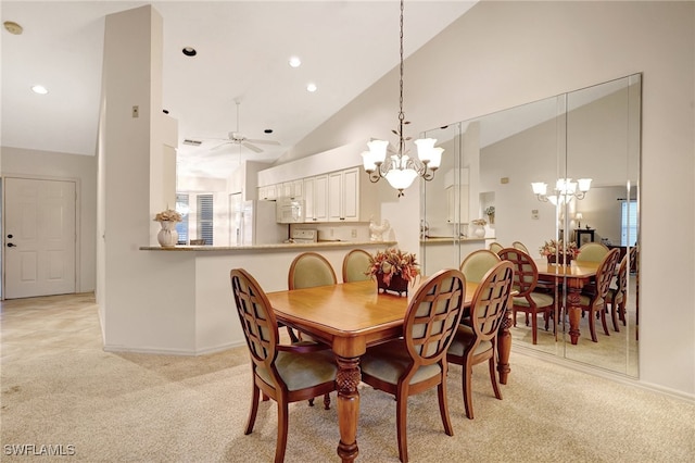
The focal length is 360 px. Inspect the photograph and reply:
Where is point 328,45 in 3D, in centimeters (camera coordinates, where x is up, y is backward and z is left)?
(211, -404, 22)

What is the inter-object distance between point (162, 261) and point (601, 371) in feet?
12.8

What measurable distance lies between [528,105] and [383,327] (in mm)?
2730

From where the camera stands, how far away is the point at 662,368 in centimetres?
259

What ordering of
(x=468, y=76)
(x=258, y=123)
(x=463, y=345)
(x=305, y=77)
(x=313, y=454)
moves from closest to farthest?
(x=313, y=454) → (x=463, y=345) → (x=468, y=76) → (x=305, y=77) → (x=258, y=123)

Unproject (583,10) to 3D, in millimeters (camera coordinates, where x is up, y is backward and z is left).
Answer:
(1819, -2930, -1945)

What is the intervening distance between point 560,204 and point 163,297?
3.73 m

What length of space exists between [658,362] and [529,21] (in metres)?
3.05

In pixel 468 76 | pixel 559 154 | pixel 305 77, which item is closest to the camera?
pixel 559 154

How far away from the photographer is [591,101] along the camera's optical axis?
2.94 m

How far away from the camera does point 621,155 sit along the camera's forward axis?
2.79 m

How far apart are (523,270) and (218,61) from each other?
3.95 metres

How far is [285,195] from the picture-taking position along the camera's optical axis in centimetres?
667

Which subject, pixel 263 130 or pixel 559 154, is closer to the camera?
pixel 559 154

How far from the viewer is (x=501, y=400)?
2.45 m

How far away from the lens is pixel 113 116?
3354 millimetres

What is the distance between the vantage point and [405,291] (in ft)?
8.26

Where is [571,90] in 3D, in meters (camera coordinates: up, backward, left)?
(1.20, -3.05, -1.92)

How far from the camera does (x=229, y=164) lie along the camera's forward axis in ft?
25.9

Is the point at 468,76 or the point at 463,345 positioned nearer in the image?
the point at 463,345

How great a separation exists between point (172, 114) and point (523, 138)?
15.2 ft

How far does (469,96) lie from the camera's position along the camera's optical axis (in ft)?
12.5

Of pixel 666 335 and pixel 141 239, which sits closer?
pixel 666 335
